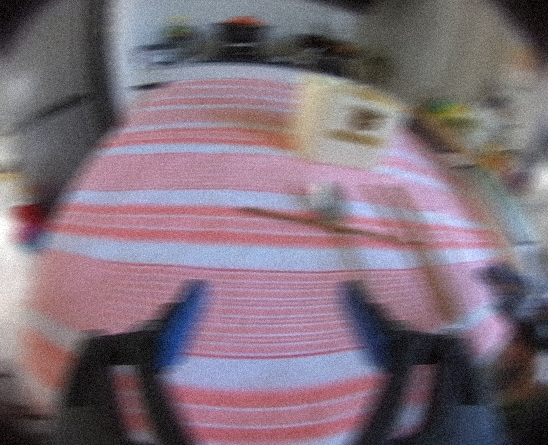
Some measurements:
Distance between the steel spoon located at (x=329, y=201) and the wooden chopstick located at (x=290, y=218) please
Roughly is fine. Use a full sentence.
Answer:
As the crow flies, the steel spoon located at (x=329, y=201) to the wooden chopstick located at (x=290, y=218) is 5 cm.
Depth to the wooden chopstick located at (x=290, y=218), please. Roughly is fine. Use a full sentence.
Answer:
The wooden chopstick located at (x=290, y=218) sits 24 cm from the camera.
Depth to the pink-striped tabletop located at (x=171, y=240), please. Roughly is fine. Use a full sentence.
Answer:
The camera is separated from the pink-striped tabletop located at (x=171, y=240) by 20 cm.
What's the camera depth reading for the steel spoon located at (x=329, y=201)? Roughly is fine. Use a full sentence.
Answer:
Looking through the camera, the steel spoon located at (x=329, y=201) is about 25 cm away.
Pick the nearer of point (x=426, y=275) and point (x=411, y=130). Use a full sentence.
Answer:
For point (x=426, y=275) versus point (x=411, y=130), closer to the camera is point (x=426, y=275).
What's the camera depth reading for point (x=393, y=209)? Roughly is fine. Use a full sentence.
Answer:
The estimated depth of point (x=393, y=209) from the camera is 29 cm.
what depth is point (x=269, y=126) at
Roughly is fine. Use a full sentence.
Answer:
Looking through the camera, point (x=269, y=126) is about 38 cm away.
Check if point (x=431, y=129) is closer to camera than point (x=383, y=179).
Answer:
No
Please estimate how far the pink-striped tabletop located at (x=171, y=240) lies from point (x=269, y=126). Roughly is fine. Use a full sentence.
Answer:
The distance of the pink-striped tabletop located at (x=171, y=240) from point (x=269, y=126) is about 29 cm.
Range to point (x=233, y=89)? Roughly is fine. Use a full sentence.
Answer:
From the viewpoint of this photo, point (x=233, y=89) is 51 cm away.
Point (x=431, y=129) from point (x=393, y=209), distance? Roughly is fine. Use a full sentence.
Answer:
The actual distance between point (x=431, y=129) and point (x=393, y=209) is close to 48 cm.
